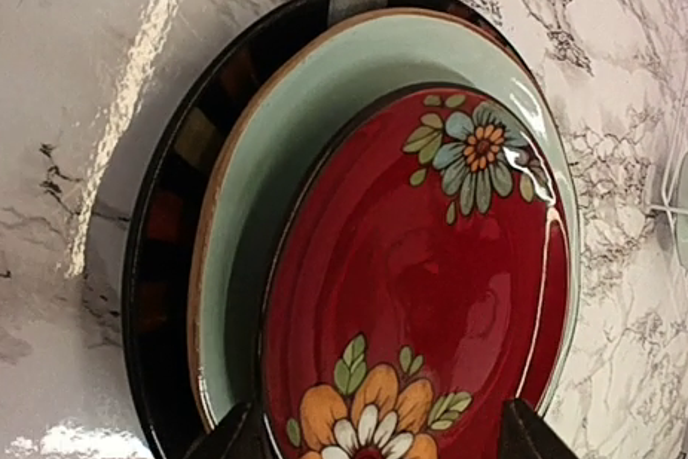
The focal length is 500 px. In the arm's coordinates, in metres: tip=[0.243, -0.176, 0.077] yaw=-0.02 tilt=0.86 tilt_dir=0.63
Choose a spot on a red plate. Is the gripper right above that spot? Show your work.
Red plate: at (421, 269)
Spot straight below the gripper: (283, 376)
Error right in the picture ≈ 0.061 m
Error up in the picture ≈ 0.020 m
Picture right, in the arm's axes = (cos(yaw), sin(yaw)) = (cos(-0.02), sin(-0.02)) = (1.000, -0.020)
Picture up, in the arm's axes = (-sin(yaw), cos(yaw)) = (0.020, 1.000)
Move = error right × picture right + error up × picture up = 0.061 × (1.000, -0.020) + 0.020 × (0.020, 1.000) = (0.061, 0.019) m
Target = tip + move = (0.243, -0.176) + (0.061, 0.019) = (0.304, -0.157) m
Length of the move = √(0.061² + 0.019²) = 0.064 m
Lined up (within 0.02 m)? 0.064 ≥ 0.02, so no
